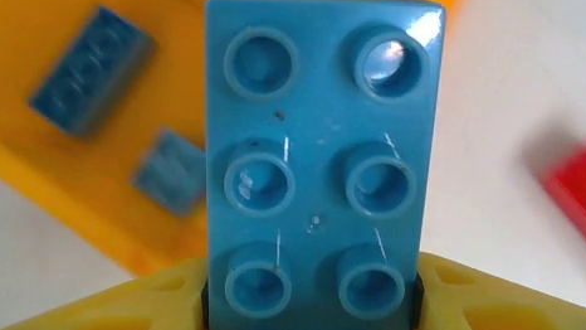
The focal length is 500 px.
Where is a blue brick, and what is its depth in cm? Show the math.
Position in the image: (321, 87)
Edge pixels: (206, 195), (424, 195)
Span in the image = 424 - 206 = 218 px
Real span ≈ 3.2 cm
Distance from the camera = focal length × real span / span in the image = 500 × 3.2 / 218 = 7.3 cm
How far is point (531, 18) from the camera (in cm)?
25.4
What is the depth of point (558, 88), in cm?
24.4
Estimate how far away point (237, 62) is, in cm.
6.7
